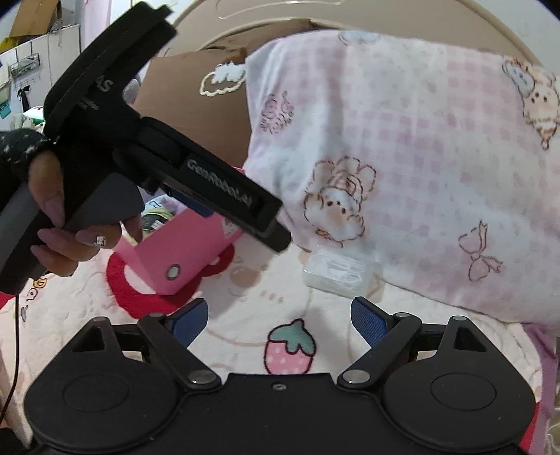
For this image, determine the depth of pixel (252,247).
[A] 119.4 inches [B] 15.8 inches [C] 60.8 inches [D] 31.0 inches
[B]
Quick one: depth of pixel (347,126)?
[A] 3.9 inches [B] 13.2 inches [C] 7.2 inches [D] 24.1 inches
[B]
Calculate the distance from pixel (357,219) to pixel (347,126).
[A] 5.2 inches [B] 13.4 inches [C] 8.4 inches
[A]
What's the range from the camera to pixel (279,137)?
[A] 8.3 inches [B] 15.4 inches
[B]
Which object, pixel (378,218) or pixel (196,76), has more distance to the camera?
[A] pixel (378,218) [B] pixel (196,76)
[B]
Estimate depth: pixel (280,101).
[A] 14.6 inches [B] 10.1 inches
[A]
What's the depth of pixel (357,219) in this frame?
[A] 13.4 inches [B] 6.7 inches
[A]
